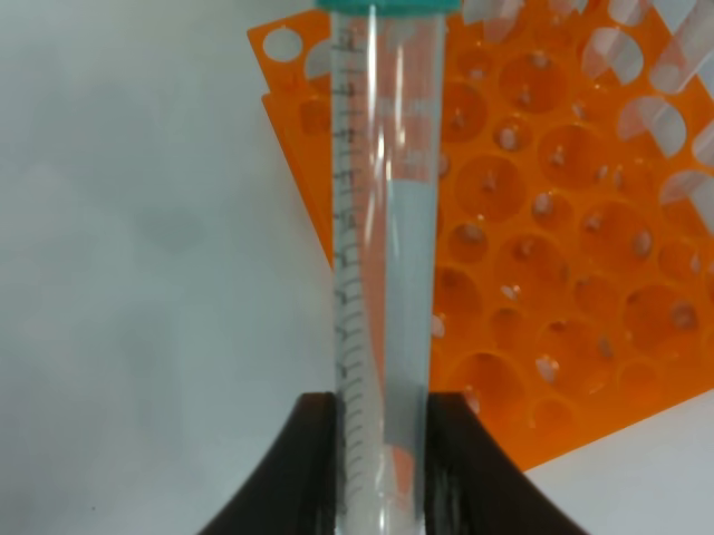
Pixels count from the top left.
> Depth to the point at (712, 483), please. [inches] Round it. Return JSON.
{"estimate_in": 12}
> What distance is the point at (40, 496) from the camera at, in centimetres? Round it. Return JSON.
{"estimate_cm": 28}
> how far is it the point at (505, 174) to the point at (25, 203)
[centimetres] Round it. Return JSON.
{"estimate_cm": 22}
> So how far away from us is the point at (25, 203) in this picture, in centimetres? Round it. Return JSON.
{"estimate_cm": 32}
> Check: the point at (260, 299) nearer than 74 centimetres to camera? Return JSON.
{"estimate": true}
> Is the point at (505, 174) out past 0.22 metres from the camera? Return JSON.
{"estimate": true}
